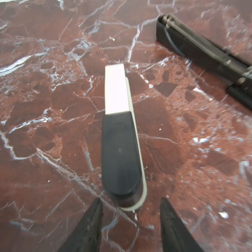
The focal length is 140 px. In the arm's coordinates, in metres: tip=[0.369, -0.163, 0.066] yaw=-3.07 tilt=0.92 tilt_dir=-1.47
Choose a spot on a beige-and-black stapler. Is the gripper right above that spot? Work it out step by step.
Beige-and-black stapler: at (119, 139)
Where the gripper would land: (129, 207)
Gap right in the picture ≈ -0.007 m
Gap up in the picture ≈ 0.043 m
Picture right, in the arm's axes = (cos(yaw), sin(yaw)) = (cos(-3.07), sin(-3.07)) = (-0.997, -0.072)
Picture up, in the arm's axes = (-sin(yaw), cos(yaw)) = (0.072, -0.997)
Move = gap right · picture right + gap up · picture up = -0.007 · (-0.997, -0.072) + 0.043 · (0.072, -0.997) = (0.010, -0.042) m
New position = tip + move = (0.369, -0.163) + (0.010, -0.042) = (0.379, -0.205) m
Distance to move = √(0.010² + (-0.042)²) = 0.043 m
Lined up (within 0.02 m)? 0.043 ≥ 0.02, so no
